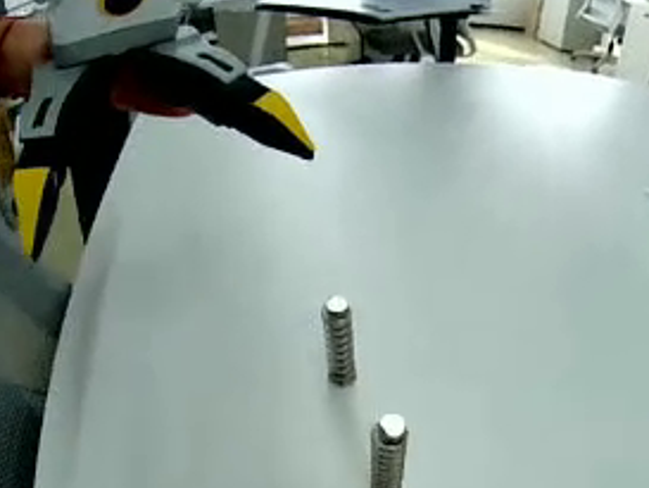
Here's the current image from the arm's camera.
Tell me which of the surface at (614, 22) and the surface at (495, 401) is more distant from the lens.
surface at (614, 22)

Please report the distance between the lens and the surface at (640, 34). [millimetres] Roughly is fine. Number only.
3068

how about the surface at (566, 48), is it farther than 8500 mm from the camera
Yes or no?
No.

